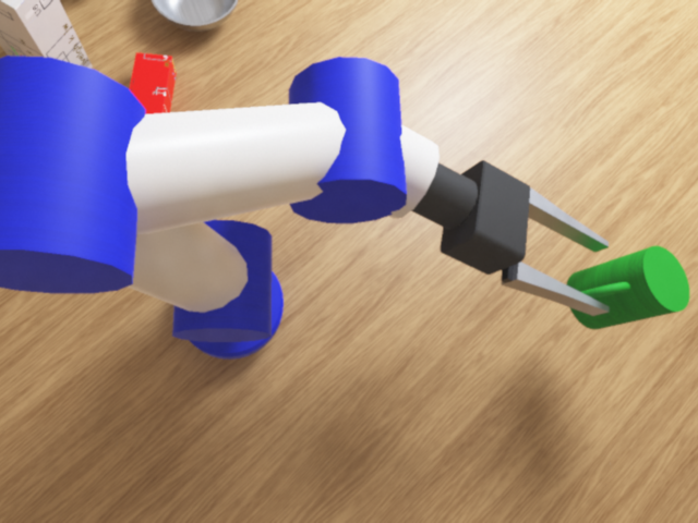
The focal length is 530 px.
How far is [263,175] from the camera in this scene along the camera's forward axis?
0.36 m

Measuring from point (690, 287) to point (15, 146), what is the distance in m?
0.82

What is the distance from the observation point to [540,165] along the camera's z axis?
78.6cm

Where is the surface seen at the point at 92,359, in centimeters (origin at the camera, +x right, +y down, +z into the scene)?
(-31.0, 11.8, 61.9)

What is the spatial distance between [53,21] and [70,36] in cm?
3.9

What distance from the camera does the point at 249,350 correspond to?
61.8 centimetres

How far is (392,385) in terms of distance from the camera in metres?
0.67

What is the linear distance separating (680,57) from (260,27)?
66.1 centimetres

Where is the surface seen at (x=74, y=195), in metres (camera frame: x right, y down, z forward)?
(-0.140, -0.034, 0.261)

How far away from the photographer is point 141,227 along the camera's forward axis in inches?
12.52

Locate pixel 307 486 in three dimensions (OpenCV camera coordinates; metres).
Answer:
(-0.050, 0.263, 0.618)

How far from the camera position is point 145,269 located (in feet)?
1.18

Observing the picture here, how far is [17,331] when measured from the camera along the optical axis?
24.19 inches

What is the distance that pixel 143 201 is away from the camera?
0.30 metres

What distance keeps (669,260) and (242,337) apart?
0.44m

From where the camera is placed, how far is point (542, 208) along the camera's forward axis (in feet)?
1.79
